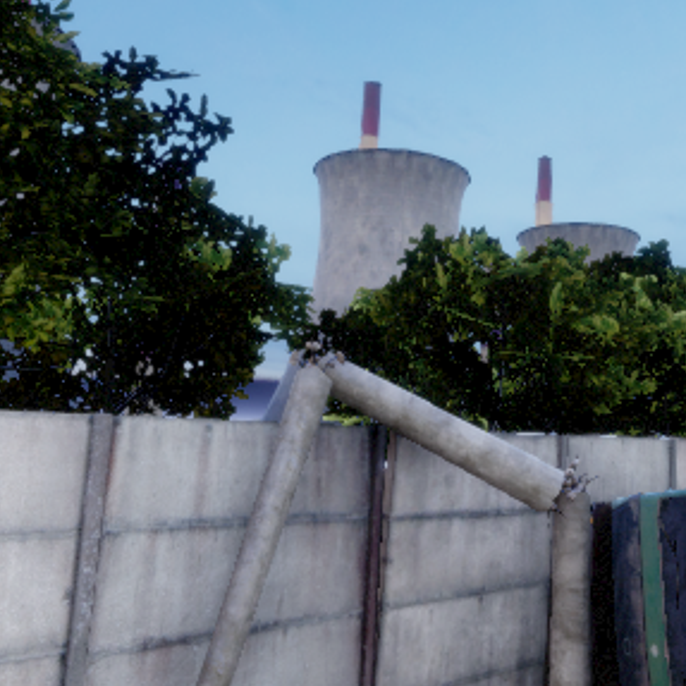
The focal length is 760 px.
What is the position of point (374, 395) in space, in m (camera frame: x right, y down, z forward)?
(0.37, 0.53, 8.01)

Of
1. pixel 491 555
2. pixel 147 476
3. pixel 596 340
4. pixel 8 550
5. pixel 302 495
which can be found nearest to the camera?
pixel 8 550

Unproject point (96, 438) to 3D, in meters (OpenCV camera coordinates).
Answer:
(-1.99, 0.77, 6.88)

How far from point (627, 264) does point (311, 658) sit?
65.1 ft

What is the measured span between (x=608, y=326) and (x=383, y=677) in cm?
722

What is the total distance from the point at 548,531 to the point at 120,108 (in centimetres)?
748

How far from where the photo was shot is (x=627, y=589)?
762cm

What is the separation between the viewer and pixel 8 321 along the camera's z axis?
27.1ft

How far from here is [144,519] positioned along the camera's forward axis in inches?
276

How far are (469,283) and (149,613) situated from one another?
24.9 feet

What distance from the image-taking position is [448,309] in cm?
1343

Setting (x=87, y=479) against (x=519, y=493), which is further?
(x=519, y=493)

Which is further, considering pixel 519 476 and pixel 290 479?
pixel 519 476

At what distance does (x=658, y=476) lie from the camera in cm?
1142

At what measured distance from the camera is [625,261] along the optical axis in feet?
79.5

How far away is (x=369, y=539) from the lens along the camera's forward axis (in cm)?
833

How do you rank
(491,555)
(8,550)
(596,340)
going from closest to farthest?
(8,550), (491,555), (596,340)

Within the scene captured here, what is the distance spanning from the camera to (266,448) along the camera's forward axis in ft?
25.3

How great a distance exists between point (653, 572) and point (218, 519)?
419cm

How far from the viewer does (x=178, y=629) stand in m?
7.14

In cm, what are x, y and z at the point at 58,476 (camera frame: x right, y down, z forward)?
(-223, 106, 673)

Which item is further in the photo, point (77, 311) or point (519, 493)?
point (77, 311)

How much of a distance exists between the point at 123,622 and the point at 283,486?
5.46ft
